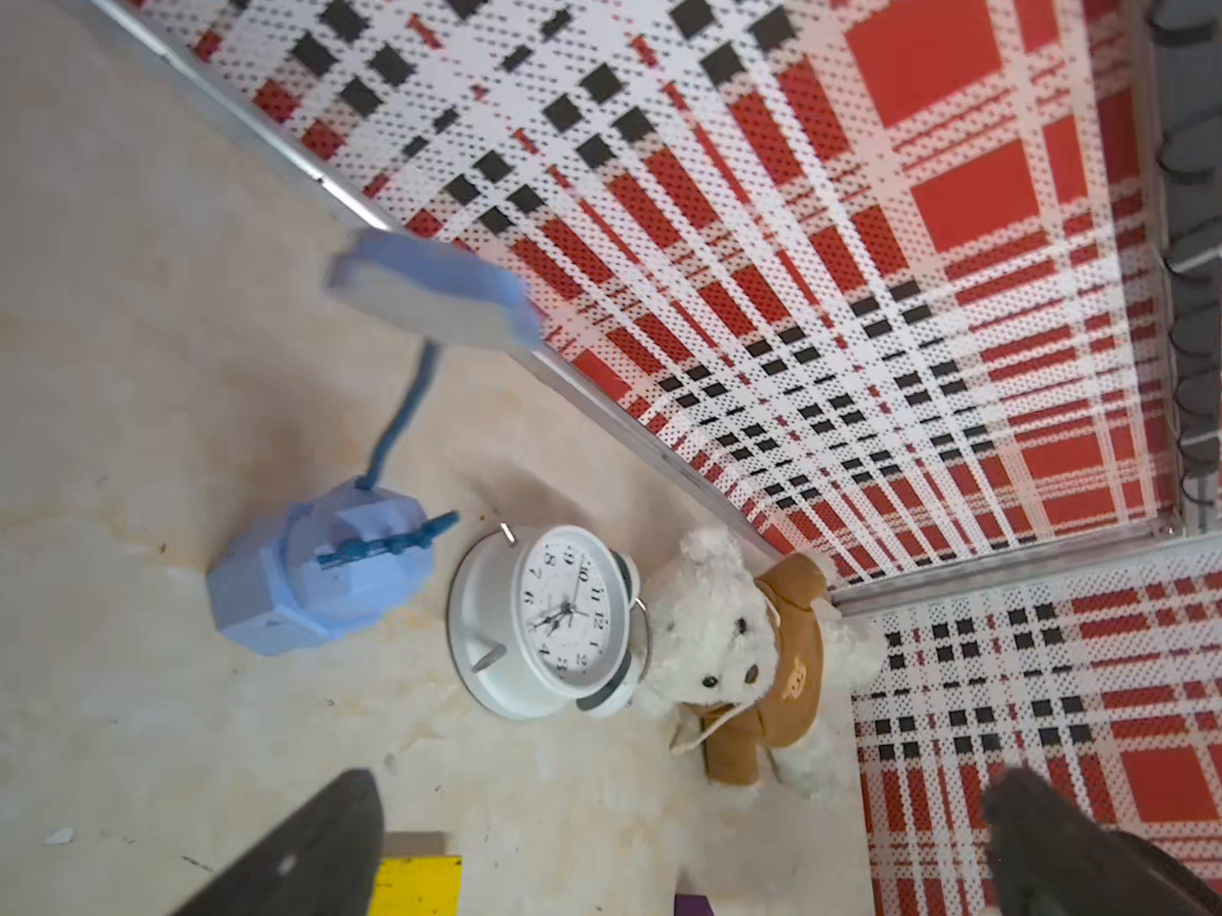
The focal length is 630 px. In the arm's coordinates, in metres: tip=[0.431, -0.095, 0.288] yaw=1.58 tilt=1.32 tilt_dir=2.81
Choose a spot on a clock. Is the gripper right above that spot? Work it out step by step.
Clock: at (546, 609)
Going straight down, the gripper lands at: (72, 913)
Error right in the picture: about 0.151 m
Error up in the picture: about 0.153 m
Picture right, in the arm's axes = (cos(yaw), sin(yaw)) = (cos(1.58), sin(1.58)) = (-0.009, 1.000)
Picture up, in the arm's axes = (-sin(yaw), cos(yaw)) = (-1.000, -0.009)
Move = error right * picture right + error up * picture up = 0.151 * (-0.009, 1.000) + 0.153 * (-1.000, -0.009) = (-0.154, 0.150) m
Target = tip + move = (0.431, -0.095) + (-0.154, 0.150) = (0.277, 0.055) m
Distance to move = sqrt((-0.154)^2 + 0.150^2) = 0.215 m
Lined up (within 0.02 m)? 0.215 >= 0.02, so no
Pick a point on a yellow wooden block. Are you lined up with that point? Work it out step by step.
Yellow wooden block: at (416, 895)
Going straight down, the gripper lands at: (72, 913)
Error right in the picture: about 0.126 m
Error up in the picture: about 0.014 m
Picture right, in the arm's axes = (cos(yaw), sin(yaw)) = (cos(1.58), sin(1.58)) = (-0.009, 1.000)
Picture up, in the arm's axes = (-sin(yaw), cos(yaw)) = (-1.000, -0.009)
Move = error right * picture right + error up * picture up = 0.126 * (-0.009, 1.000) + 0.014 * (-1.000, -0.009) = (-0.015, 0.126) m
Target = tip + move = (0.431, -0.095) + (-0.015, 0.126) = (0.416, 0.031) m
Distance to move = sqrt((-0.015)^2 + 0.126^2) = 0.127 m
Lined up (within 0.02 m)? 0.127 >= 0.02, so no
